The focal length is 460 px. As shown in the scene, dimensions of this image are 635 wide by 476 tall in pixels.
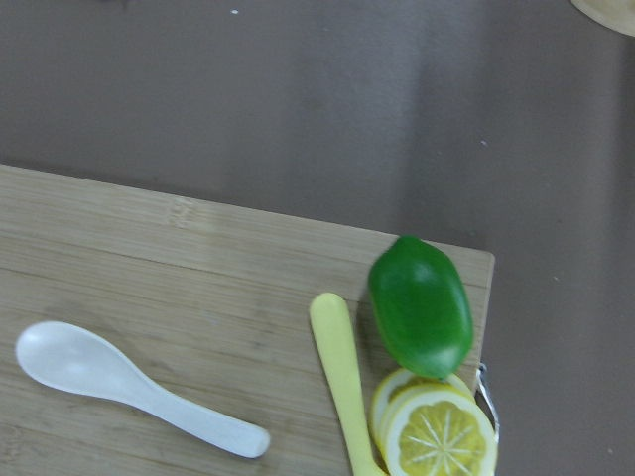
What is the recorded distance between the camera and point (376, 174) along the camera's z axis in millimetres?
287

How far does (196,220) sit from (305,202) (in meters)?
0.07

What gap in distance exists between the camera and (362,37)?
29.6 cm

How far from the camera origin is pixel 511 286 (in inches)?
10.85

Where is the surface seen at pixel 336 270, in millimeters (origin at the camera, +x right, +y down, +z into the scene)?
(11, 20, 268)

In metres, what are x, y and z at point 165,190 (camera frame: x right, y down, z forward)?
(-0.098, -0.029, 0.294)

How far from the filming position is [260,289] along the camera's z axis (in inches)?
10.65

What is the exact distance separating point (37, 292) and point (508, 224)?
292 millimetres

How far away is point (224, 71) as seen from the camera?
0.982 ft

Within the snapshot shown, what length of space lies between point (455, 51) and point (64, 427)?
13.16 inches

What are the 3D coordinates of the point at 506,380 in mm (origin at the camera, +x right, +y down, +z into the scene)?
(111, 85, 271)

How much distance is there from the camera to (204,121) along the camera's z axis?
0.30m

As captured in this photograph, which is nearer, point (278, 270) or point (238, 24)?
point (278, 270)

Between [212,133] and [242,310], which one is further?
[212,133]

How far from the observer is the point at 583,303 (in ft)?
0.89

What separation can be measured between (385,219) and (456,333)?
89mm

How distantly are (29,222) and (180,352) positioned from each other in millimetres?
127

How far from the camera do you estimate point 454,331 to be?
220 millimetres

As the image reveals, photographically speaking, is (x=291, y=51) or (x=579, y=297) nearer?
(x=579, y=297)

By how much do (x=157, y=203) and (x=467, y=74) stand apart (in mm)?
210

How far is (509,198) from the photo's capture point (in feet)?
0.92
